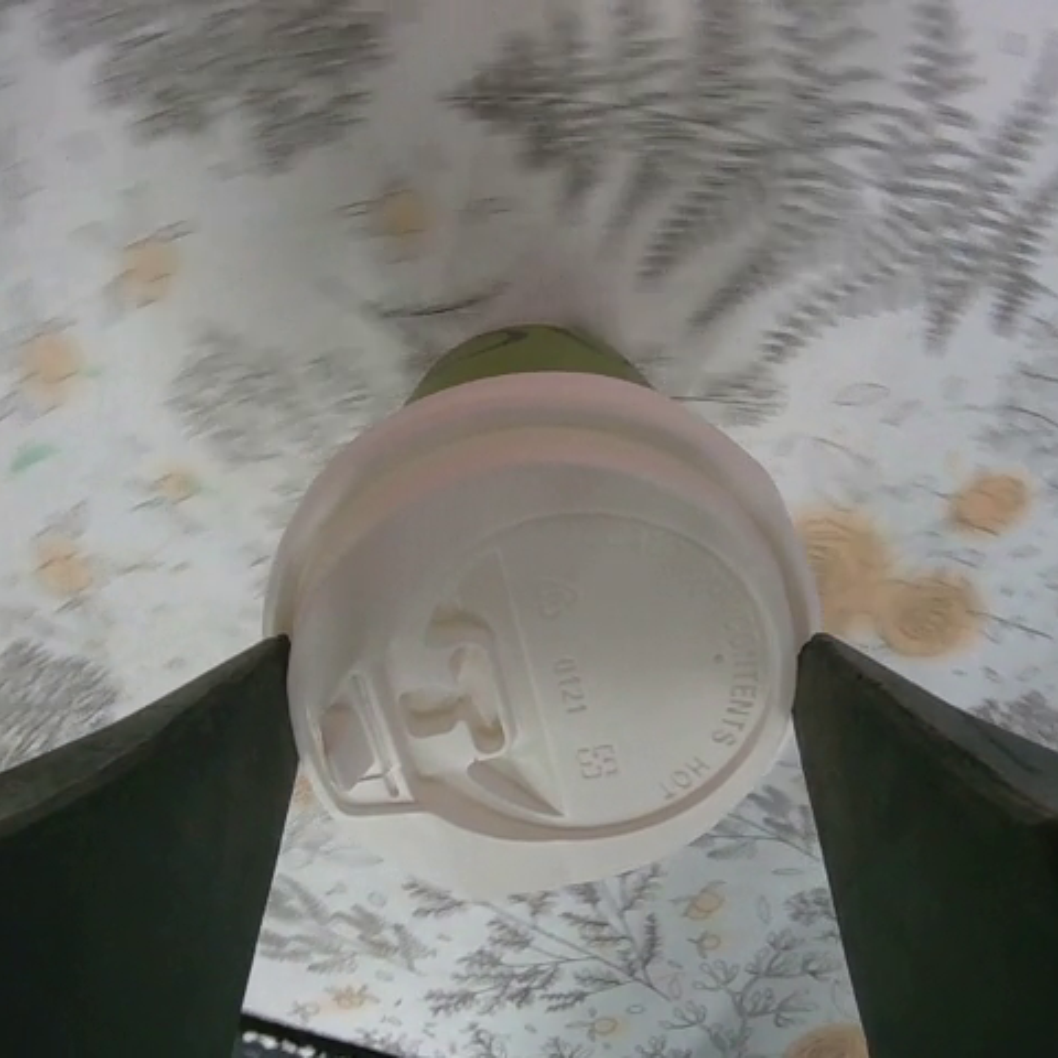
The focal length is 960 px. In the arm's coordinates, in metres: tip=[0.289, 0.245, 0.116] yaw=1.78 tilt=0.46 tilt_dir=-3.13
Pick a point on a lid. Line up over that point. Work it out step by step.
Lid: at (545, 596)
Going straight down, the gripper lands at: (546, 657)
Gap right in the picture ≈ 0.000 m
Gap up in the picture ≈ 0.014 m
Picture right, in the arm's axes = (cos(yaw), sin(yaw)) = (cos(1.78), sin(1.78)) = (-0.208, 0.978)
Picture up, in the arm's axes = (-sin(yaw), cos(yaw)) = (-0.978, -0.208)
Move = gap right · picture right + gap up · picture up = 0.000 · (-0.208, 0.978) + 0.014 · (-0.978, -0.208) = (-0.014, -0.003) m
Goal = tip + move = (0.289, 0.245) + (-0.014, -0.003) = (0.275, 0.242) m
Length of the move = √((-0.014)² + (-0.003)²) = 0.014 m
Lined up already (within 0.02 m)? 0.014 < 0.02, so yes
